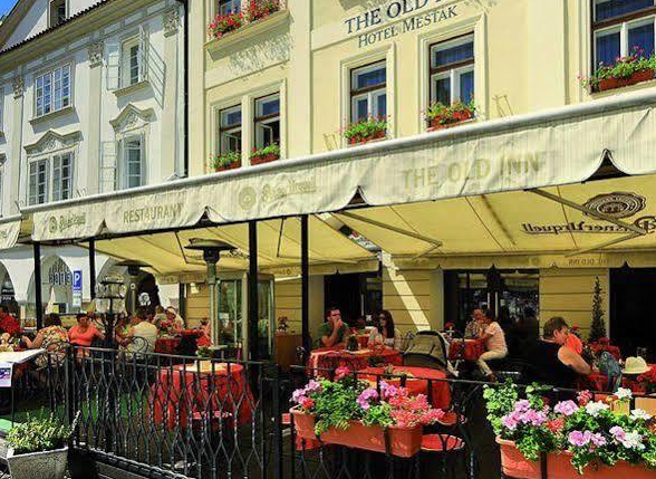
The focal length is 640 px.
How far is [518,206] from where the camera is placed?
7.51 meters

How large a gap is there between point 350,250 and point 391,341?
1.86 m

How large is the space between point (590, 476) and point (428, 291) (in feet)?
32.4

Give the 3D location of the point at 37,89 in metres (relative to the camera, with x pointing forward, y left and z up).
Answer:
(22.28, 10.06, 5.21)

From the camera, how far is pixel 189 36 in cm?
1687

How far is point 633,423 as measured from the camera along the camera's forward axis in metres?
3.33

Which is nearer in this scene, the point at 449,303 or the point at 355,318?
the point at 449,303

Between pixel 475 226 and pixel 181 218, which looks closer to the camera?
pixel 181 218

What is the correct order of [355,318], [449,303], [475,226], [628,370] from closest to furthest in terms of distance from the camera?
1. [628,370]
2. [475,226]
3. [449,303]
4. [355,318]

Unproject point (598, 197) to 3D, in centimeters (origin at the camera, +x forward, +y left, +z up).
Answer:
(691, -298, 47)

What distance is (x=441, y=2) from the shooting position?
461 inches

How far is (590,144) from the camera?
368 centimetres

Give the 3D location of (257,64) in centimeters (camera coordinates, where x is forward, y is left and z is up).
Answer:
(1510, 169, 419)

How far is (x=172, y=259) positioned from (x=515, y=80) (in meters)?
8.01

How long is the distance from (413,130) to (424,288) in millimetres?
3384

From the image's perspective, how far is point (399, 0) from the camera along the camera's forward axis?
1235 centimetres

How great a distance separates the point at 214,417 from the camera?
684 centimetres

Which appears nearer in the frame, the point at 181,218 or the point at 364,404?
the point at 364,404

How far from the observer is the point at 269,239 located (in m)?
10.8

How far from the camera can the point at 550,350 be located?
666cm

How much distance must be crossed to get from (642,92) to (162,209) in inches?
194

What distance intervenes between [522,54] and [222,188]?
271 inches

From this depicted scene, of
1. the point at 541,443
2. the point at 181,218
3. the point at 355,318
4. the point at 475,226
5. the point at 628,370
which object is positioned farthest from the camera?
the point at 355,318
